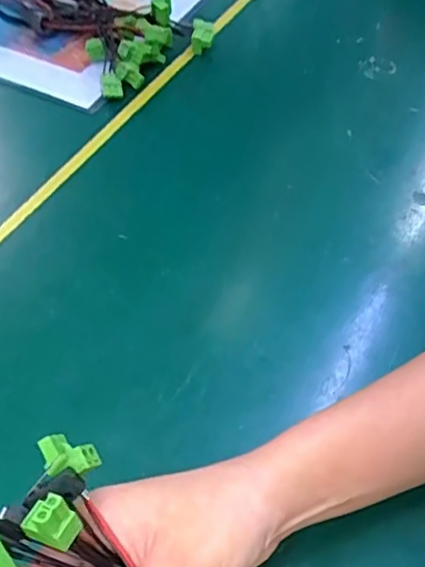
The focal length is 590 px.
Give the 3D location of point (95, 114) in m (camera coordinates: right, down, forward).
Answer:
(-0.093, -0.134, 0.517)

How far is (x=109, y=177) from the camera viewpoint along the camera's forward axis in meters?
0.471

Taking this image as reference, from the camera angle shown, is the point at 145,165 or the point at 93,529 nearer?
the point at 93,529

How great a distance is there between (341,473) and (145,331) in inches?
6.78

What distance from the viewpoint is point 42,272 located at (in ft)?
1.333

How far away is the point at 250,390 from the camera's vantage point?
0.348 m

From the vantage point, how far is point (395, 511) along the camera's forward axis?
0.289 metres

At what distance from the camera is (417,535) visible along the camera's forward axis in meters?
0.285

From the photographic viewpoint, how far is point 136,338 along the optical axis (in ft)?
1.223

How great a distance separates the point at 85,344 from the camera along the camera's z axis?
371 mm

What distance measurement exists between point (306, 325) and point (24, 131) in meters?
0.287

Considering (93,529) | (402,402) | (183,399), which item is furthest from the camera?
(183,399)

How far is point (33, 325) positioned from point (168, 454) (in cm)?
12.4

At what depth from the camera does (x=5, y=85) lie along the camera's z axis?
54.2 cm

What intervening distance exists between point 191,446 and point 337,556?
0.100 m

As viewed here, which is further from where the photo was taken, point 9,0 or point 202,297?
point 9,0

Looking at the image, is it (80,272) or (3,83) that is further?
(3,83)

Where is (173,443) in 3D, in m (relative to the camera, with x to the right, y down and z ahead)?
(-0.022, 0.091, 0.329)

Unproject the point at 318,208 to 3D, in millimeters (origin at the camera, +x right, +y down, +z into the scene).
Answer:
(78, -54, 442)

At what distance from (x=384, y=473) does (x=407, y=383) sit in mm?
44

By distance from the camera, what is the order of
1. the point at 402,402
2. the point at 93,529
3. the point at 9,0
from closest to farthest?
the point at 93,529 < the point at 402,402 < the point at 9,0

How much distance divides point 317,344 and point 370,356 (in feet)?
0.113

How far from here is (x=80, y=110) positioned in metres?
0.519
